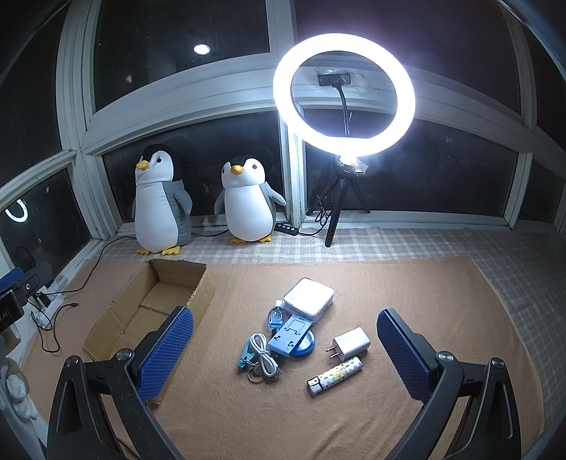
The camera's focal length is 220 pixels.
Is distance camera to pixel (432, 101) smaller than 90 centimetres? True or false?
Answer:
True.
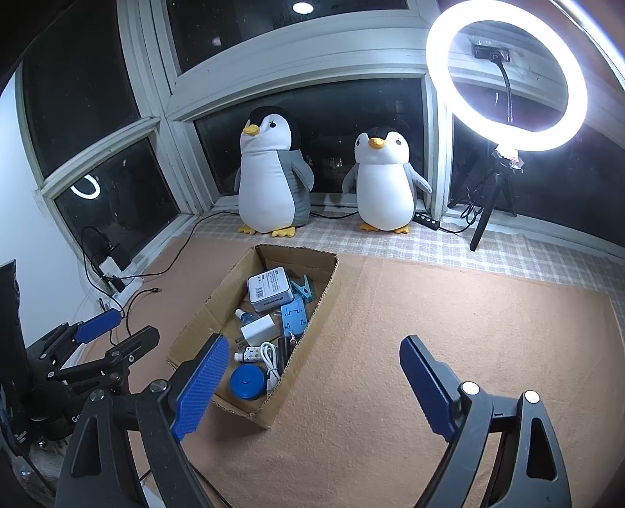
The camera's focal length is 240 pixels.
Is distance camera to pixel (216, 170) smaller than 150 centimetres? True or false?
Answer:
True.
